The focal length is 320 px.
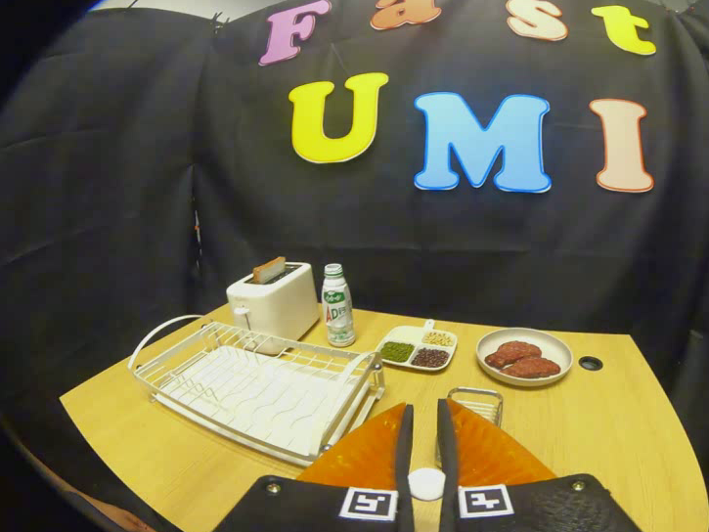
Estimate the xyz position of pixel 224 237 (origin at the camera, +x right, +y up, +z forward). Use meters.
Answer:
(-0.479, 0.120, 1.100)

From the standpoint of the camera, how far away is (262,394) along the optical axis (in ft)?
1.672

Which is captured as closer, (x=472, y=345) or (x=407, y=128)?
(x=472, y=345)

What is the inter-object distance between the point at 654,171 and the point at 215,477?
1186 mm

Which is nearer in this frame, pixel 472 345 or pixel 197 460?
pixel 197 460

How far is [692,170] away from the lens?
1.488 ft

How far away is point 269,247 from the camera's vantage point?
3.428 feet

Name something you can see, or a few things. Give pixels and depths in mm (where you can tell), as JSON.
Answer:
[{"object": "white toaster", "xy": [275, 301], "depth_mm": 643}, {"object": "white wire dish rack", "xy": [255, 387]}, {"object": "small wire basket", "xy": [477, 399]}, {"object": "orange ribbed plate", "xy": [368, 456]}, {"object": "small bottle", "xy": [337, 306], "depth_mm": 666}]

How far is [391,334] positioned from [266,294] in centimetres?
30.1

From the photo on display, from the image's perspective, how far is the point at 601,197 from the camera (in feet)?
2.044

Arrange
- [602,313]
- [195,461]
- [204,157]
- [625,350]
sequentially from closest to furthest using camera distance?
[195,461] < [625,350] < [602,313] < [204,157]

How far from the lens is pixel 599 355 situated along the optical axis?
1.716ft

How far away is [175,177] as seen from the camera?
39.86 inches

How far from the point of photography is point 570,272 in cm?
70.2

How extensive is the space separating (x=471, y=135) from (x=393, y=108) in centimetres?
23.7

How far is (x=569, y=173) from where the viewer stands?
2.127ft

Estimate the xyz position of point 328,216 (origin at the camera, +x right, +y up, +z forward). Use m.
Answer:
(-0.082, 0.165, 0.937)

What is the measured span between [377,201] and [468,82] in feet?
1.520
